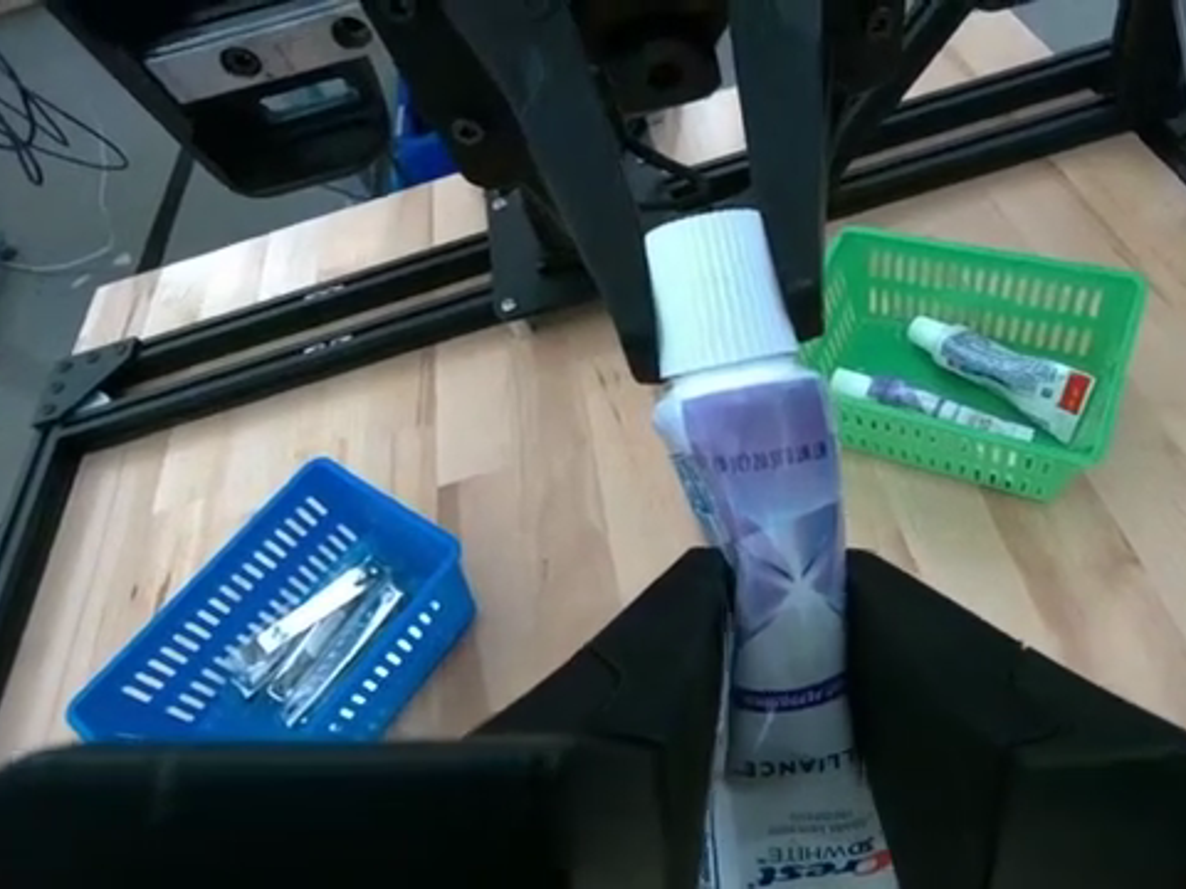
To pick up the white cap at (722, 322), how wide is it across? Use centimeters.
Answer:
1.4
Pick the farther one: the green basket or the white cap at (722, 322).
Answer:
green basket
